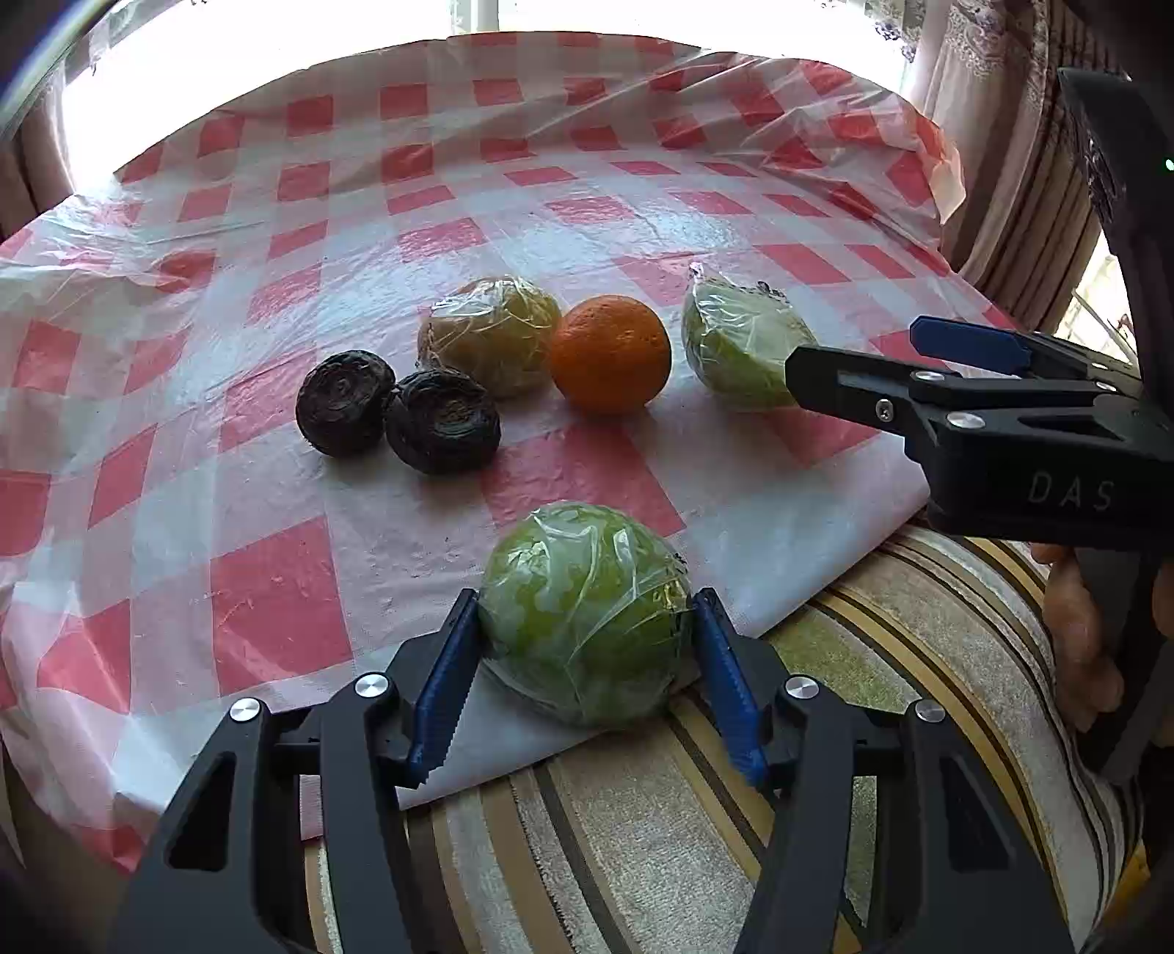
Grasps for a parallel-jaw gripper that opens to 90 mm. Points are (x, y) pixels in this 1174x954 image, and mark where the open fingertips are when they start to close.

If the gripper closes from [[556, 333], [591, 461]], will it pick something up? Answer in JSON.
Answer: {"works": false, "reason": "blocked"}

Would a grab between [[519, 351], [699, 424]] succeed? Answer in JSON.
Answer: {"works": false, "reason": "blocked"}

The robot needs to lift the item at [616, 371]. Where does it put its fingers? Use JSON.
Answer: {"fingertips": [[512, 398], [694, 379]]}

